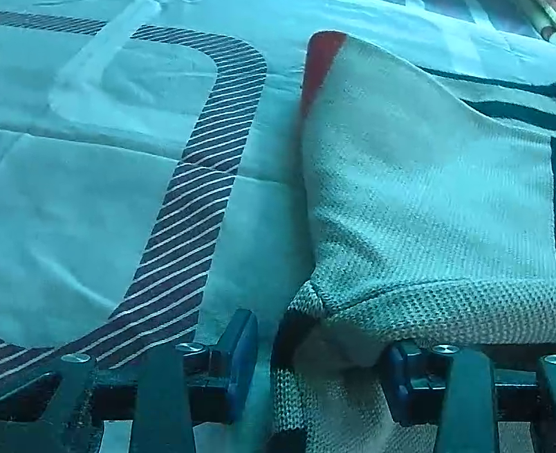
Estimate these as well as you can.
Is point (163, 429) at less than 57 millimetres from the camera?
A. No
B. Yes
A
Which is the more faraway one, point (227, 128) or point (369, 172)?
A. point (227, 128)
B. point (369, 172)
A
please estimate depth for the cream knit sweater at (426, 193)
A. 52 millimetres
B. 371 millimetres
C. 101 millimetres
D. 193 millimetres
D
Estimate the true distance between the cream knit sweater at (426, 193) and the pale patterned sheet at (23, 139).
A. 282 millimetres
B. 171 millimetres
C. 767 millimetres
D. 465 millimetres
B
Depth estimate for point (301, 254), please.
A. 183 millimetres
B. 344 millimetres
A
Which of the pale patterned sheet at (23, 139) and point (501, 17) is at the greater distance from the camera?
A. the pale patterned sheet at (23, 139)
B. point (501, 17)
B
